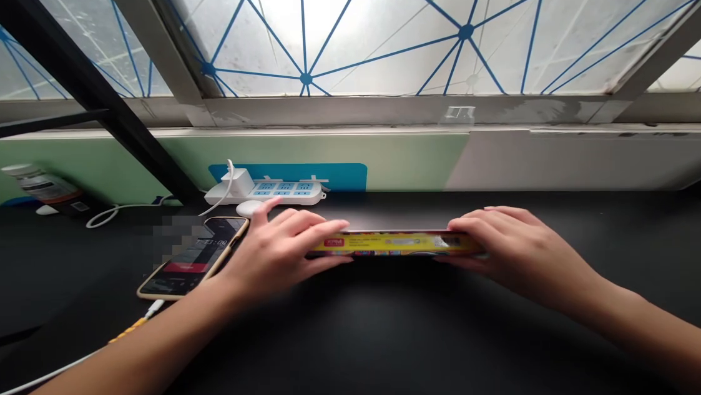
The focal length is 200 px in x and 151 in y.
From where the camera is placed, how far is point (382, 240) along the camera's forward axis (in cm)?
23.5

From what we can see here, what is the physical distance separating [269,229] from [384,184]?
12.25 inches

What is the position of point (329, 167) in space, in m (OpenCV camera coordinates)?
(-0.046, -0.087, 0.430)

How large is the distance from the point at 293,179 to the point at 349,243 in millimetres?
283

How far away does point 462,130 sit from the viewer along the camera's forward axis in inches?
14.55

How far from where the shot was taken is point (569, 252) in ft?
0.59

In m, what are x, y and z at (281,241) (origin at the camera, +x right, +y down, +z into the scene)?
(-0.065, 0.055, 0.184)

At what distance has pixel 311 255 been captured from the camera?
0.779 feet

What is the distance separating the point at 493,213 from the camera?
0.21 m

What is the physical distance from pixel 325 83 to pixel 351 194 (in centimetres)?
30.1

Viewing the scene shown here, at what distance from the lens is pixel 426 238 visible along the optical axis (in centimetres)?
23.3

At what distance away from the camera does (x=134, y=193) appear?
56.0cm

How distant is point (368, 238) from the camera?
0.774 feet

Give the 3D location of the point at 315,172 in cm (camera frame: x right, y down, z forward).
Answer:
(-7.8, -7.5, 43.9)

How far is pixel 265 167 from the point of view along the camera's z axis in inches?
16.89
